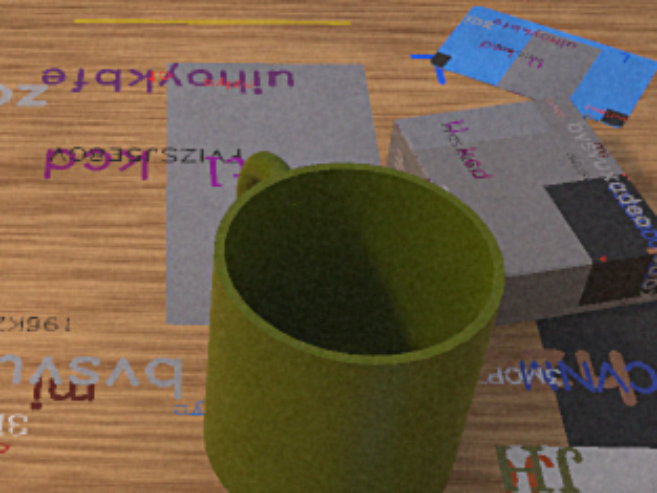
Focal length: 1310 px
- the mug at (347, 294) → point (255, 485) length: 7.8 cm
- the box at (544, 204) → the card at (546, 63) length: 12.8 cm
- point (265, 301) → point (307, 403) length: 7.7 cm
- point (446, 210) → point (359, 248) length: 3.8 cm
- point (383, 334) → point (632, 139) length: 17.1 cm
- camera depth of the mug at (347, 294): 44.7 cm
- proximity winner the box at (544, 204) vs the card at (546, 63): The box
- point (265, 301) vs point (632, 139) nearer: Point (265, 301)
